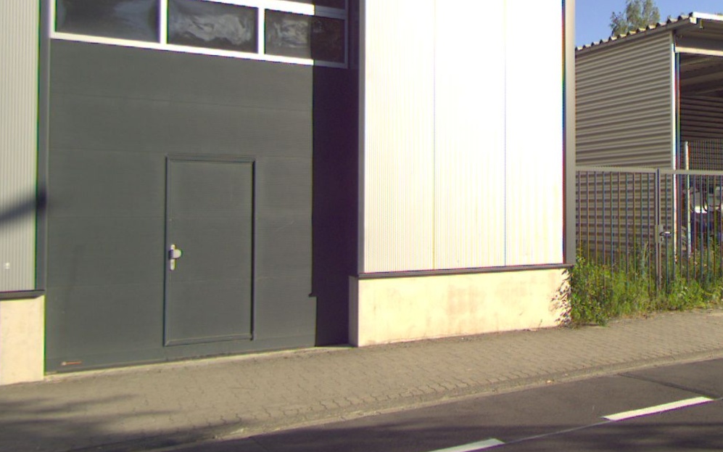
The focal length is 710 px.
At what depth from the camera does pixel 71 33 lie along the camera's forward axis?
7.14 meters

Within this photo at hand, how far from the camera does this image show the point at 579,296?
30.3 feet

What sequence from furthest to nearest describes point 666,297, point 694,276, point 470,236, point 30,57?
point 694,276
point 666,297
point 470,236
point 30,57

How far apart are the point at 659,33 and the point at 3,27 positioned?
1106 centimetres

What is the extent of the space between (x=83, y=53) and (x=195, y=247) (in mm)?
2091

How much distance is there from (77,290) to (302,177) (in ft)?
7.97

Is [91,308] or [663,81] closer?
[91,308]

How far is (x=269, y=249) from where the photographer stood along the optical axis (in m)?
7.94

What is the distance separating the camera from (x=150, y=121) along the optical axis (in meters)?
7.46

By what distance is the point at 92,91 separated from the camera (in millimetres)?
7297

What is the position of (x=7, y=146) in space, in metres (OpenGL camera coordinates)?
(-3.07, 0.69, -6.77)

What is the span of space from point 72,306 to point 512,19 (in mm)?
5778

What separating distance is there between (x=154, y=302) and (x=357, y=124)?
2.72m

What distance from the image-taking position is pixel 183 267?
7.61 m

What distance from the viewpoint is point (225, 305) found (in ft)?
25.5

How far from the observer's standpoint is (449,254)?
8408 millimetres

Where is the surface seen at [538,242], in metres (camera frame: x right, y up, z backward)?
(2.27, -0.21, -8.95)

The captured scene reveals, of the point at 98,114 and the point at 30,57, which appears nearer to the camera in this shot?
the point at 30,57

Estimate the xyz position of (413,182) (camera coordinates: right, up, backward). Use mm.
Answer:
(618, 481, -8257)

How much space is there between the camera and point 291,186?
7.98 m

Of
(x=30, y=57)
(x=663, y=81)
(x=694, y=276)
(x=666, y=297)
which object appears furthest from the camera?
(x=663, y=81)

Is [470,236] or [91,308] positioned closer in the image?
[91,308]

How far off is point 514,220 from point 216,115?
3.74 m
